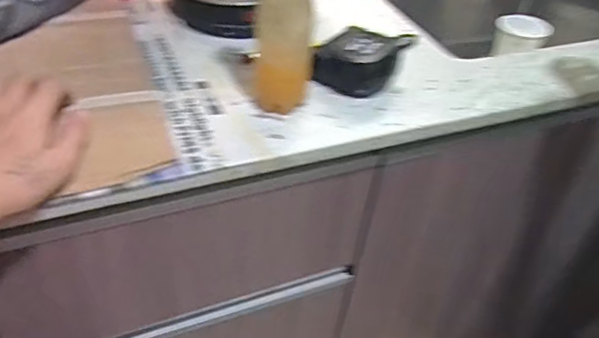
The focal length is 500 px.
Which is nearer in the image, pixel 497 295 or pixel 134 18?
pixel 134 18

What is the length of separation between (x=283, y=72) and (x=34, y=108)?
20.6 cm

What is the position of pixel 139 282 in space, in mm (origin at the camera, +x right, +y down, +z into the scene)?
(-159, 112, 498)

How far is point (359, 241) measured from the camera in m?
0.60

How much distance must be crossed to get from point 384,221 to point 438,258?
0.564ft

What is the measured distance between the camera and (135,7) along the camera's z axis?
610mm

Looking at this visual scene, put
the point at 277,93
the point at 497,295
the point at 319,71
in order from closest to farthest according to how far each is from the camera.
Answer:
the point at 277,93, the point at 319,71, the point at 497,295

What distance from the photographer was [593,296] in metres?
1.24

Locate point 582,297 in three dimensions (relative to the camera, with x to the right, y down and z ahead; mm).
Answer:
(717, 327, 1275)

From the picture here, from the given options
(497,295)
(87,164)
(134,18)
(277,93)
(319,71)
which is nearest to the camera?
(87,164)

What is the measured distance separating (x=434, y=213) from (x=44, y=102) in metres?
0.44

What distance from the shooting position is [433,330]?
35.36 inches

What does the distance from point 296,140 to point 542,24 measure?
2.670 ft

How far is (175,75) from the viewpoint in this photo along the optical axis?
51.1 centimetres

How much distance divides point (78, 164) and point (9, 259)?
108 millimetres

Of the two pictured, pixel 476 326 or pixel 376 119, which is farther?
pixel 476 326

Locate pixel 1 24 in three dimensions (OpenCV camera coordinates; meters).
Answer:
(-0.295, -0.143, 0.496)

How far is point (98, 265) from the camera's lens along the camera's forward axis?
18.22 inches

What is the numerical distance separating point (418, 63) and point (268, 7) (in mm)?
219

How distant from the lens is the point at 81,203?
0.38m

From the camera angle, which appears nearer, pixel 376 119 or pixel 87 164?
pixel 87 164

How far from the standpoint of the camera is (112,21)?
573mm

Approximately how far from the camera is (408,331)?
2.820ft
